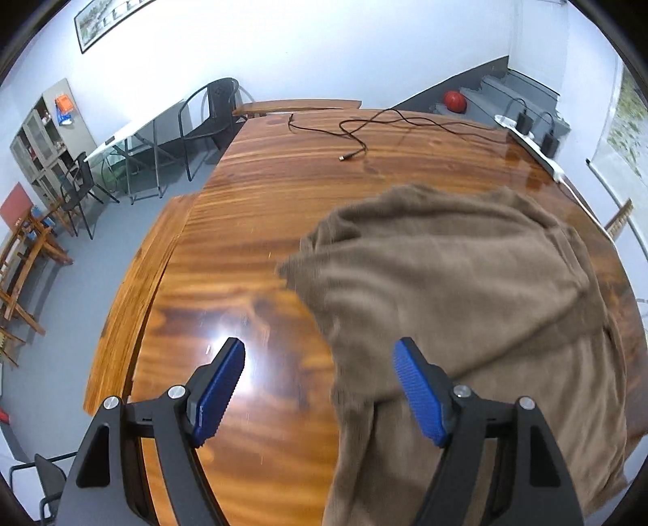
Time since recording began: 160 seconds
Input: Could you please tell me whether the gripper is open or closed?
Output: The gripper is open.
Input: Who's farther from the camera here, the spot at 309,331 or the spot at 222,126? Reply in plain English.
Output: It's the spot at 222,126.
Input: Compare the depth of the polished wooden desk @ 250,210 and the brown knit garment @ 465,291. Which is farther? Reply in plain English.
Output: Probably the polished wooden desk.
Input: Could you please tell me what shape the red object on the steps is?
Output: It is round, like a ball.
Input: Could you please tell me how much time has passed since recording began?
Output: 160 seconds have passed since recording began.
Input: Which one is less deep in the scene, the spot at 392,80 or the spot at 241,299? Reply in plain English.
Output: That's the spot at 241,299.
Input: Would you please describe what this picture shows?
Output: A gripper with blue pads on its fingers is held over a glossy wooden table with a brown cloth and black cables on it, in a room with chairs, a cabinet and some steps.
